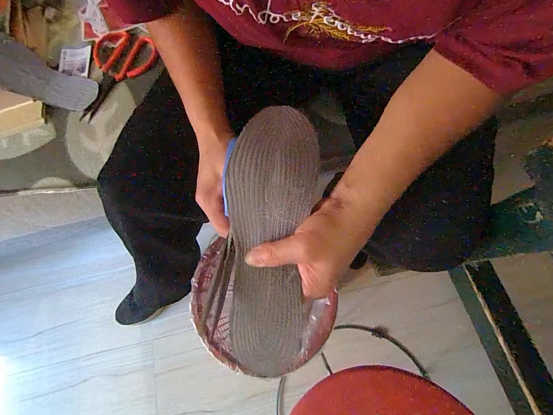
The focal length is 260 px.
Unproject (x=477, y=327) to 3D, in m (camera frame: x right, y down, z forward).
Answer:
(0.235, 0.140, 0.300)

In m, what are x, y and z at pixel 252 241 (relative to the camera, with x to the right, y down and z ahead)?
(-0.022, 0.031, 0.232)

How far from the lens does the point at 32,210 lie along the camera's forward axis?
436 millimetres

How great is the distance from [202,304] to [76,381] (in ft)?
1.89

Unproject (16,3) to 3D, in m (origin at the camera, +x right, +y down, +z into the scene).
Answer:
(-0.481, -0.378, 0.476)

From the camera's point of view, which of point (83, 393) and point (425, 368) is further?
point (83, 393)

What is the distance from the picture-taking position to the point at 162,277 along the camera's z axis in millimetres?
513

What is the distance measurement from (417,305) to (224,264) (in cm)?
50.0

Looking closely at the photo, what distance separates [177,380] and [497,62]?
817 mm

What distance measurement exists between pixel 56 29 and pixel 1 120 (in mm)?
211

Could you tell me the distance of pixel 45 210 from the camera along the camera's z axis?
44.4cm

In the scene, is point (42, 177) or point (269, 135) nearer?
point (269, 135)

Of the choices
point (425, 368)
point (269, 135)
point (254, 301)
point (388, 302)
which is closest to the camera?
point (254, 301)

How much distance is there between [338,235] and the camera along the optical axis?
0.20 metres

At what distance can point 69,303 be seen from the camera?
0.76 meters

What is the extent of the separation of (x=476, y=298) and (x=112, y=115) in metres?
0.55

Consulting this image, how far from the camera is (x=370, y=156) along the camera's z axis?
9.02 inches

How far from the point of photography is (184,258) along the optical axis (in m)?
0.50

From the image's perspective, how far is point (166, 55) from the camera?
0.980 ft

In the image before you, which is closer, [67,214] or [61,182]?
[61,182]

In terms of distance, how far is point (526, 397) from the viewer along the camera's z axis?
25.8cm

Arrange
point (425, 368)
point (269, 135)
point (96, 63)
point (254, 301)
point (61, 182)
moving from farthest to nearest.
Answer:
point (425, 368), point (96, 63), point (61, 182), point (269, 135), point (254, 301)

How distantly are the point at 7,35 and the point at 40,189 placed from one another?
0.959 ft
